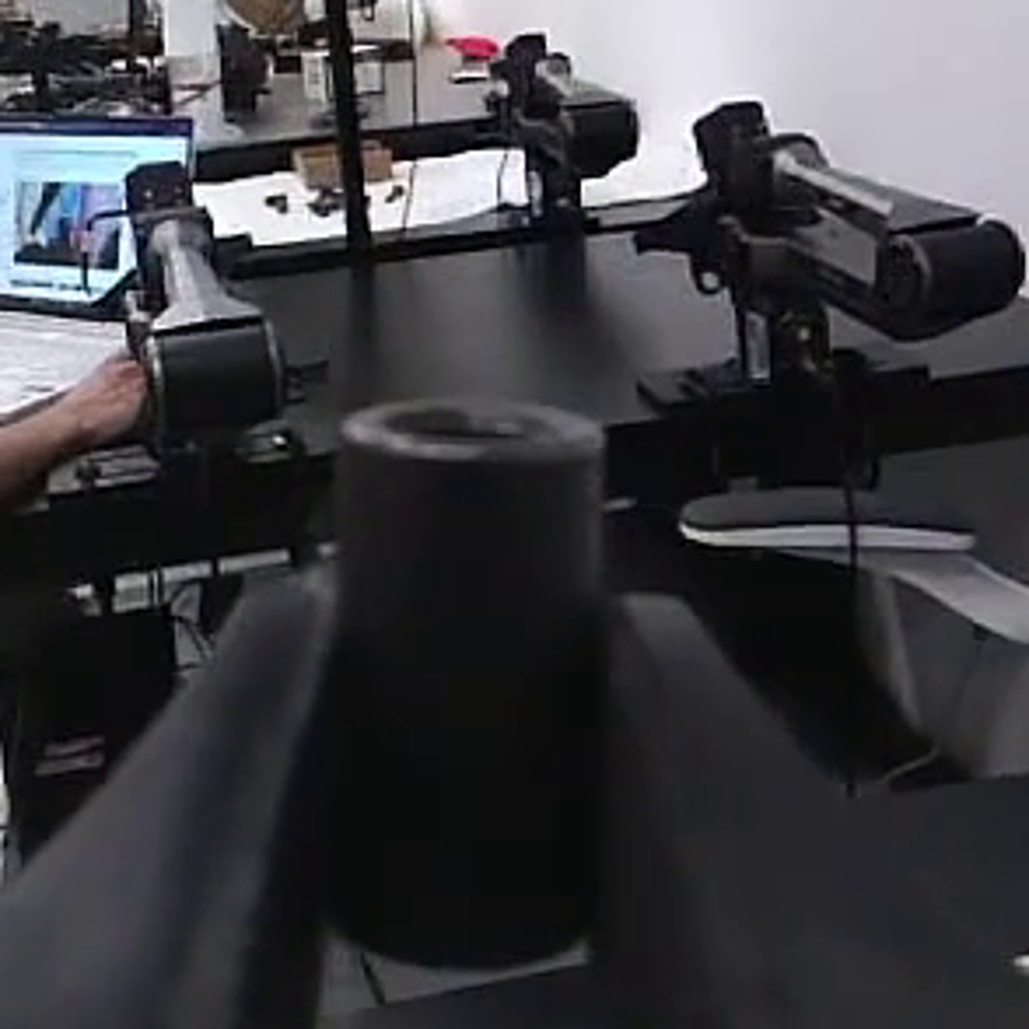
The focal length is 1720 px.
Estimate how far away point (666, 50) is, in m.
2.67
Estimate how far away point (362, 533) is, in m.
0.11
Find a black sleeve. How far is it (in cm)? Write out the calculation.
Position in the image: (467, 551)
Opposite edges: (455, 968), (474, 405)
Span in the image = sqrt((474 - 455)^2 + (968 - 405)^2) = 563 px
True span: about 3.6 cm
Depth = focal length * true span / span in the image = 1720 * 3.6 / 563 = 11.0 cm
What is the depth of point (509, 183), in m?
2.44
